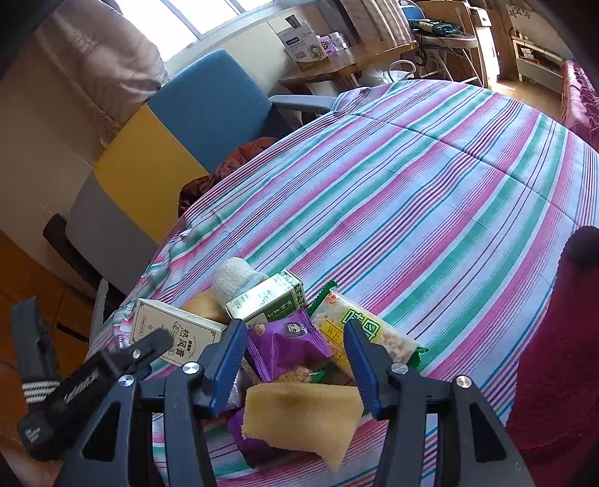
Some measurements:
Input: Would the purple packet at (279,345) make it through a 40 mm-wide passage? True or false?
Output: false
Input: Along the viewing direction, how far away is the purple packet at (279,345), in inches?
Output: 6.4 in
